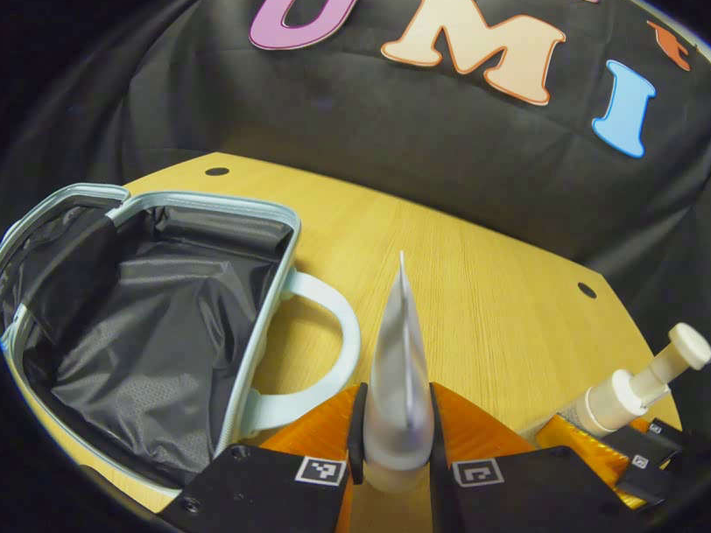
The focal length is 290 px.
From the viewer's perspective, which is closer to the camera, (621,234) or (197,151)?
(621,234)

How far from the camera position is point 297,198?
0.47 m

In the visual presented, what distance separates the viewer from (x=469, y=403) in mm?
103

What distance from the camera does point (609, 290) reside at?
422mm

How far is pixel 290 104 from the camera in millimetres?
486

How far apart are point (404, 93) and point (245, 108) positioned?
36.4 centimetres

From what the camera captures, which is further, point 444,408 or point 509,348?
point 509,348

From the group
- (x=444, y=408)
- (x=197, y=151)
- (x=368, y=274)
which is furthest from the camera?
(x=197, y=151)

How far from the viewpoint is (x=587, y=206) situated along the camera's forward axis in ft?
1.41

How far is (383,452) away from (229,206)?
0.27 metres

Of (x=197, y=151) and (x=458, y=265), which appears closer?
(x=458, y=265)

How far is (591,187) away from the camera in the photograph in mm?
407

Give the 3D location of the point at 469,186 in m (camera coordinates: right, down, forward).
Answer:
(0.218, -0.180, 0.495)

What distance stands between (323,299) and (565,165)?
0.53 m

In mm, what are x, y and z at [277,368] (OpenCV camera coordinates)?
(-64, 89, 202)

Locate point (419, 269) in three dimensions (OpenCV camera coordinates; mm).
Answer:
(81, 4, 349)

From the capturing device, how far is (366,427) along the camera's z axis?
9.1cm

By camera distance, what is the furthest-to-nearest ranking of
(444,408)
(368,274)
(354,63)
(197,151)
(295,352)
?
(197,151), (354,63), (368,274), (295,352), (444,408)

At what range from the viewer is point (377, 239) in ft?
1.30

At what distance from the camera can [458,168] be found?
18.85 inches

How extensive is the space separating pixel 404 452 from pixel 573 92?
2.085 feet

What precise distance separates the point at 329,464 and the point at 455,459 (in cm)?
3.9

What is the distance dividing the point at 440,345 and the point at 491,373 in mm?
58
